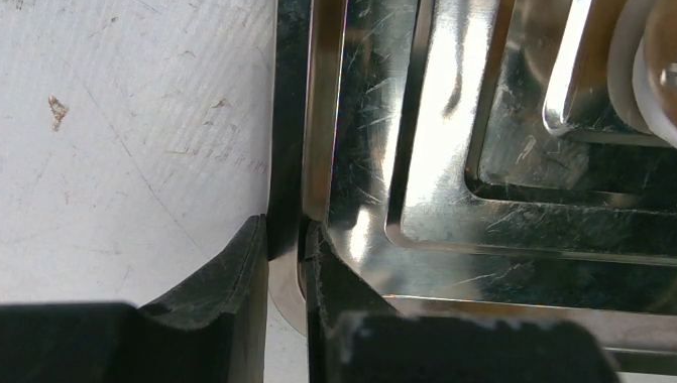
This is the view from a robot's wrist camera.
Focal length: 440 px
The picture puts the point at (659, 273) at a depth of 0.167 m.
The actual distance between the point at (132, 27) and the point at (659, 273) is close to 0.199 m.
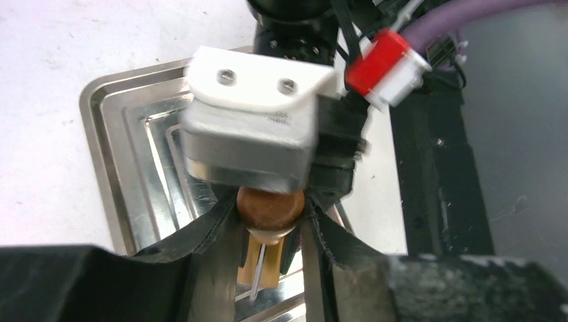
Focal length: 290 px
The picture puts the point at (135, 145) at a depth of 0.352 m.
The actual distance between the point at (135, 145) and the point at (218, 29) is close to 0.208 m.
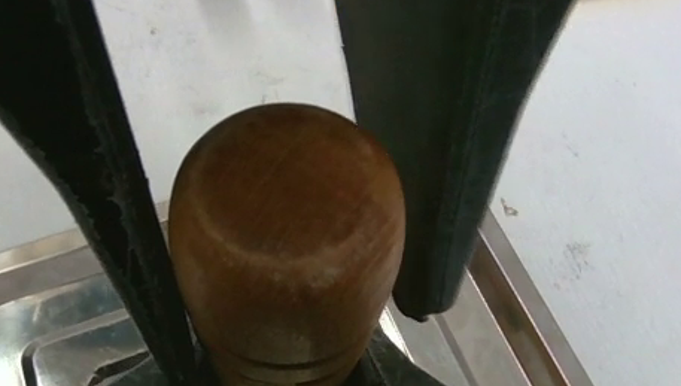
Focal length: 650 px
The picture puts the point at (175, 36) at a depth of 0.366 m.
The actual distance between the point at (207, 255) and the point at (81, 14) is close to 0.026 m.
